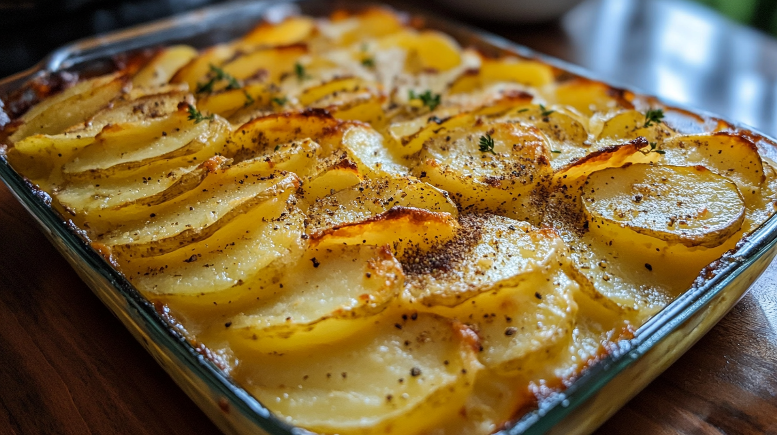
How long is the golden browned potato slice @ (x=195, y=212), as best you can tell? That's around 6.5 cm.
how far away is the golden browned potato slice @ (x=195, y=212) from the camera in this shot That's 27.3 cm.
